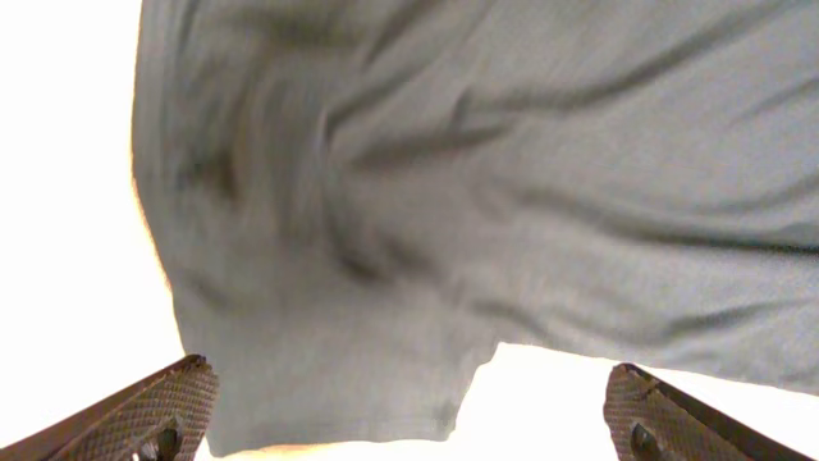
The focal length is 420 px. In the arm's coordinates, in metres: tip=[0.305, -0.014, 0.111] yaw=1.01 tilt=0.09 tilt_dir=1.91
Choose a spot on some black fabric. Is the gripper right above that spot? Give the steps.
Black fabric: pixel (451, 177)
Spot straight below the gripper: (395, 208)
Offset right in the image ~ 0.027 m
Offset up in the image ~ 0.016 m
Image right, in the arm's axes = (cos(yaw), sin(yaw)) = (cos(1.01), sin(1.01)) = (0.532, 0.847)
Image up, in the arm's axes = (-sin(yaw), cos(yaw)) = (-0.847, 0.532)
Move = offset right * image right + offset up * image up = 0.027 * (0.532, 0.847) + 0.016 * (-0.847, 0.532) = (0.001, 0.031) m
New position = tip + move = (0.305, -0.014) + (0.001, 0.031) = (0.306, 0.017) m
Distance to move = sqrt(0.001**2 + 0.031**2) = 0.031 m
Lined up (within 0.02 m)? 0.031 >= 0.02, so no
